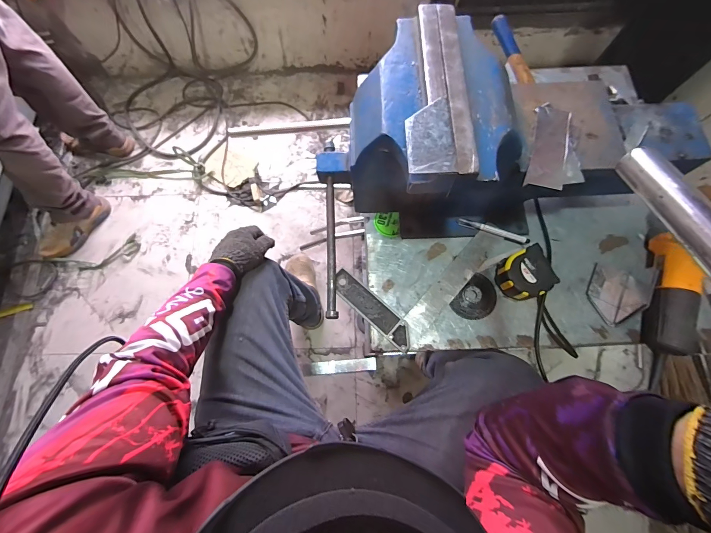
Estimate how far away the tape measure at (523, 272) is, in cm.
55.4
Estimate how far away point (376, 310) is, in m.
0.555
